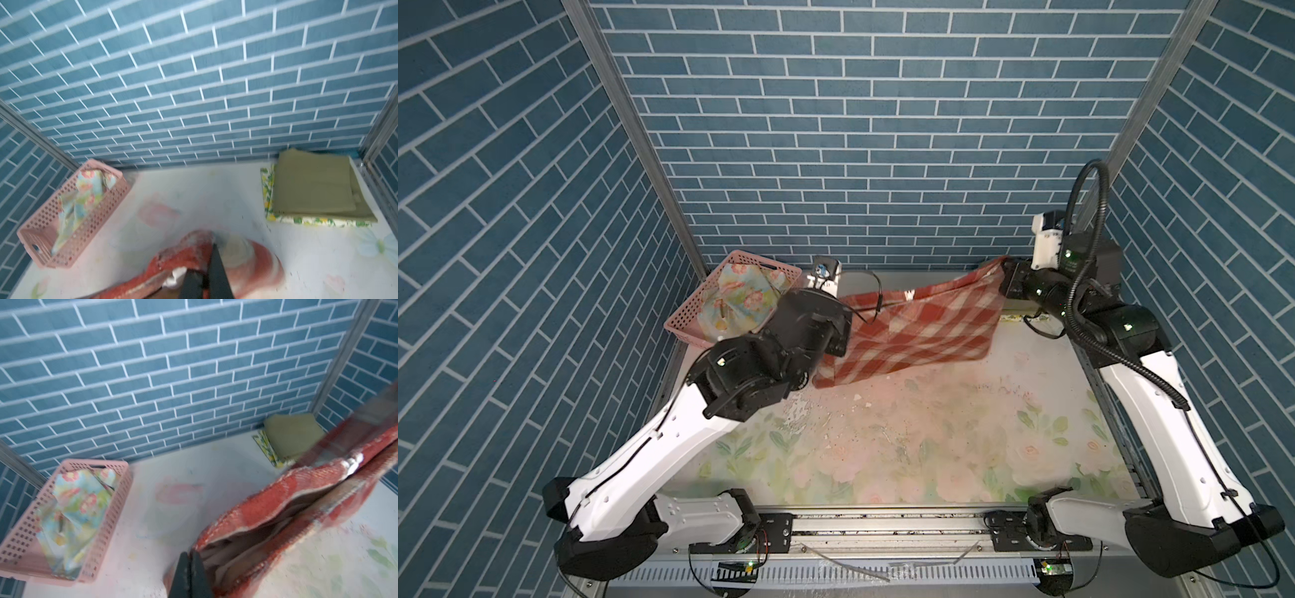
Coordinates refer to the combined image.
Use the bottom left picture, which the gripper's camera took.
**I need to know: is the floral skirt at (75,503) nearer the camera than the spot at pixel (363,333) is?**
yep

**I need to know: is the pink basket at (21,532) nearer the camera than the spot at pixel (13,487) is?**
yep

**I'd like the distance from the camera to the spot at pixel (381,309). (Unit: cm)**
Its depth is about 54.9 cm.

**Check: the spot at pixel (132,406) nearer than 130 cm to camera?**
yep

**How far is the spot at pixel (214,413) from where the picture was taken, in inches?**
About 28.0 in from the camera.

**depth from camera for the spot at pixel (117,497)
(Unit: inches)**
Roughly 19.1 in from the viewpoint.

